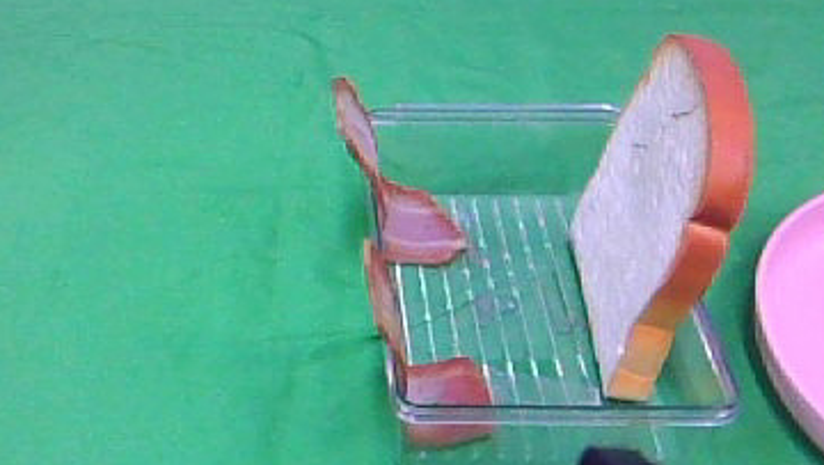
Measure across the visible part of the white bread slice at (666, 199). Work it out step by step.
Real span ≈ 13.8 cm
Edges: (592, 346), (734, 64)
Span in pixels = √((734 - 592)² + (346 - 64)²) = 316 px
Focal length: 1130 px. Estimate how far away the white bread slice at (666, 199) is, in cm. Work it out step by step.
Depth = focal length × real span / span in pixels = 1130 × 13.8 / 316 = 49.3 cm
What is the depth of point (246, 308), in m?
0.529
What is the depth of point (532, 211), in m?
0.581
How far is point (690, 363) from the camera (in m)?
0.465
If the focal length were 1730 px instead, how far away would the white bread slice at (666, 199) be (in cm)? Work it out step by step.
Depth = focal length × real span / span in pixels = 1730 × 13.8 / 316 = 75.6 cm
